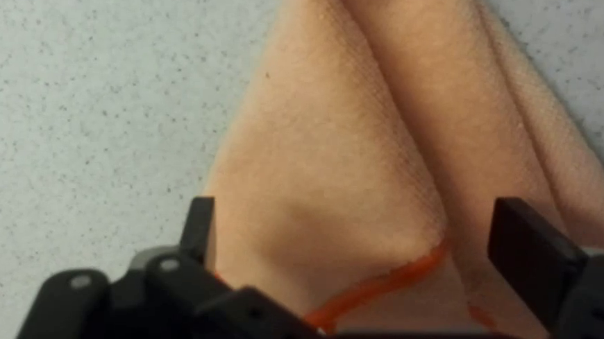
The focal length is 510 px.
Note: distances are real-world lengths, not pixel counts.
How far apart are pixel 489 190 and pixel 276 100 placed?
8.0cm

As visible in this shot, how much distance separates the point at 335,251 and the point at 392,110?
5.4 centimetres

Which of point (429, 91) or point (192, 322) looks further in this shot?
point (429, 91)

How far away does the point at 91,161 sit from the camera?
0.781 ft

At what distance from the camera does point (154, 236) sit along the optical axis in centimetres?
24.5

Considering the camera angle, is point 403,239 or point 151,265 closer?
point 151,265

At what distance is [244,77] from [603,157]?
13.4 centimetres

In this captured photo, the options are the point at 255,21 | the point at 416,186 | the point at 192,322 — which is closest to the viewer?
the point at 192,322

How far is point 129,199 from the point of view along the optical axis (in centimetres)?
24.1

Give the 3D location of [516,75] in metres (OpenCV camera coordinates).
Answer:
(0.072, -0.032, 0.179)

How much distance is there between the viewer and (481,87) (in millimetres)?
174

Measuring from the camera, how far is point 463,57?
0.563ft

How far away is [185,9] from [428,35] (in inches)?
3.76

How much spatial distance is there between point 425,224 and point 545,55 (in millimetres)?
71

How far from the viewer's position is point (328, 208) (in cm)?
18.3

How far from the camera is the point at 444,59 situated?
17.3 cm

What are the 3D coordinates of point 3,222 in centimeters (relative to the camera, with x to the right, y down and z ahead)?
(-16.4, 2.9, 26.6)

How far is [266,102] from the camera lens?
180 millimetres

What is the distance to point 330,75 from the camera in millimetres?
168

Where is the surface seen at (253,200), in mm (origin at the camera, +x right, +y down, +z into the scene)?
(-19, 12, 192)

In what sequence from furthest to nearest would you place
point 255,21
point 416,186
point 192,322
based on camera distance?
1. point 255,21
2. point 416,186
3. point 192,322

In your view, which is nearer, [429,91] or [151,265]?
[151,265]

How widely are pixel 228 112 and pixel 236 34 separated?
3.3 cm
